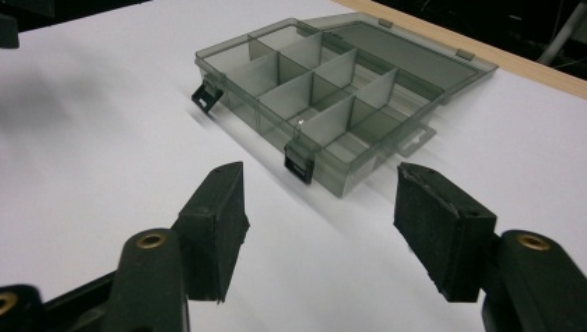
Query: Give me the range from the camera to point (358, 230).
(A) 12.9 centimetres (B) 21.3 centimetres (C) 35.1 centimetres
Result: (B) 21.3 centimetres
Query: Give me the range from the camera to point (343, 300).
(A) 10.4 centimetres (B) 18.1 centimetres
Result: (B) 18.1 centimetres
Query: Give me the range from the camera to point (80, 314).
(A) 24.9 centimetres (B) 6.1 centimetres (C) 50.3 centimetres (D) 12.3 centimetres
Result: (B) 6.1 centimetres
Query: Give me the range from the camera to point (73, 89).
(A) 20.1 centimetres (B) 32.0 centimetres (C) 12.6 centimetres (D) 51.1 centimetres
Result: (B) 32.0 centimetres
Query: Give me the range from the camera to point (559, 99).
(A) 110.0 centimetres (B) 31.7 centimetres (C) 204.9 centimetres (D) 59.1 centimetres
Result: (B) 31.7 centimetres
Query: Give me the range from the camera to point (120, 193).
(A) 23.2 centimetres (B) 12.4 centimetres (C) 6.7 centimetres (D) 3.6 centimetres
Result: (A) 23.2 centimetres
